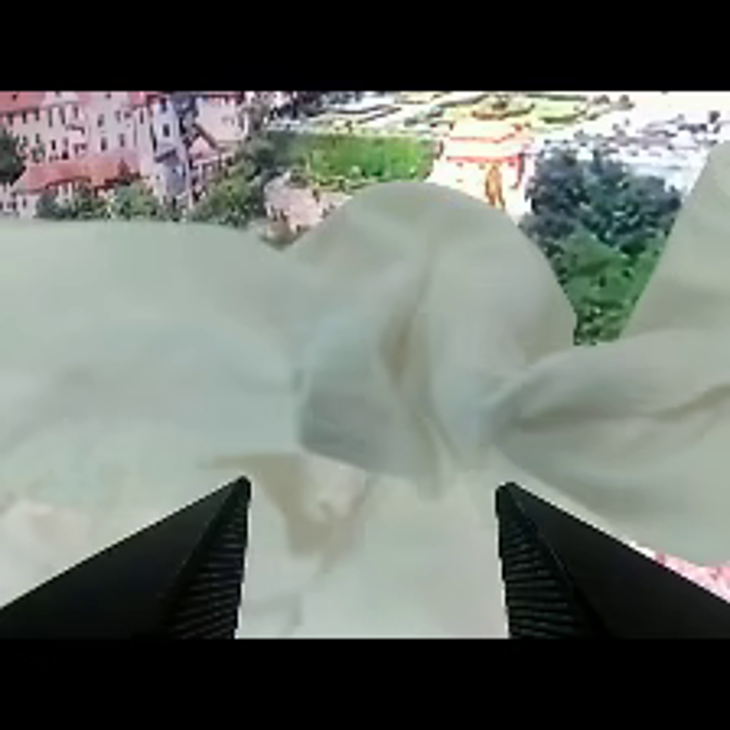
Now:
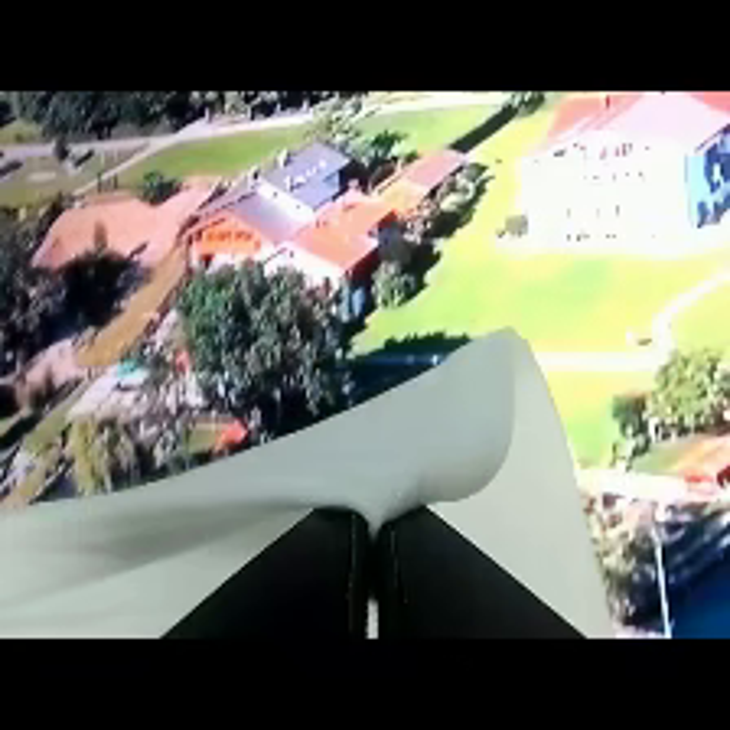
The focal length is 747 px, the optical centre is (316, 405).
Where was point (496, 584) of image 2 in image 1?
on the gripper
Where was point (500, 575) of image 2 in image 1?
on the gripper
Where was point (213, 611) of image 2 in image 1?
on the gripper
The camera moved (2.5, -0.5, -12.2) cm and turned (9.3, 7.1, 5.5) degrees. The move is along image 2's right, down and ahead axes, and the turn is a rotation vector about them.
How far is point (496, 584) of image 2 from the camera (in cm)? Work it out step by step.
In image 1: it moves with the camera, so can't triangulate
Estimated depth: about 11.9 cm
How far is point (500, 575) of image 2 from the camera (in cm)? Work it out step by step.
In image 1: it moves with the camera, so can't triangulate
Estimated depth: about 12.3 cm
